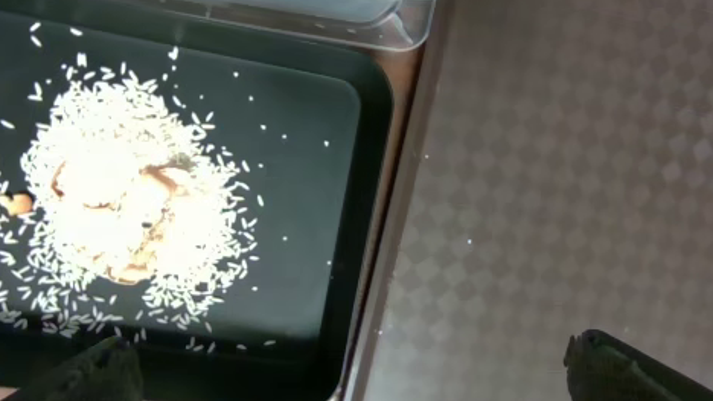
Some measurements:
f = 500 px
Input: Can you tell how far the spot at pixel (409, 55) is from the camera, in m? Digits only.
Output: 0.277
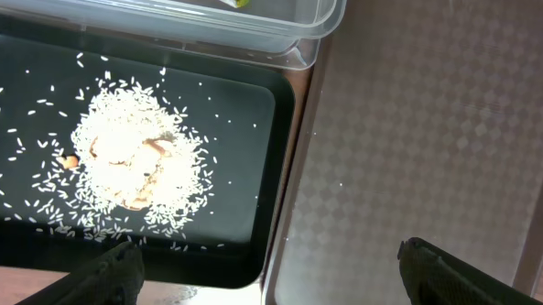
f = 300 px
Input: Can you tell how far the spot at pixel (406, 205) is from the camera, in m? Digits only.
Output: 0.310
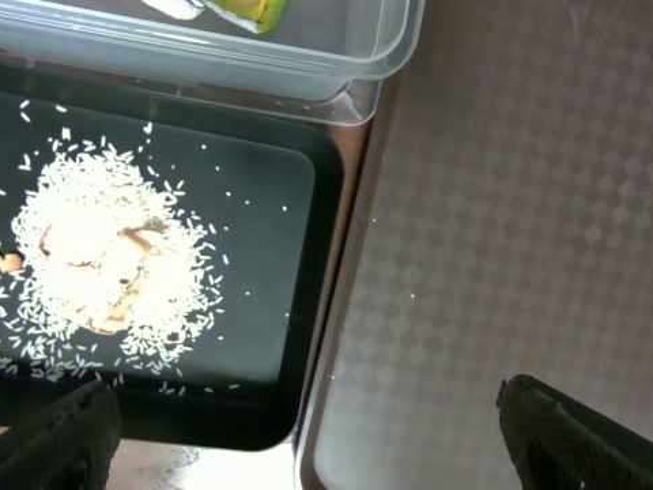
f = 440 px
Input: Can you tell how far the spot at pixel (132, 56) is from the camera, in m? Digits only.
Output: 0.219
